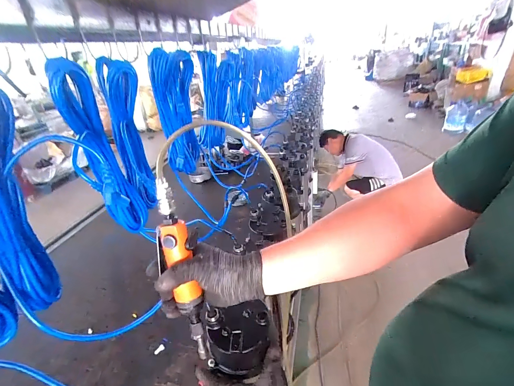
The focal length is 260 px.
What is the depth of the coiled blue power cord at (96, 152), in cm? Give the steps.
Edge pixels: (53, 58), (132, 232)
Actual size ≈ 39.1 cm
Size in the image = √((132 − 53)² + (232 − 58)²) = 191 px
Distance from the camera = focal length × actual size ÷ size in the image = 260 × 39.1 ÷ 191 = 53.2 cm
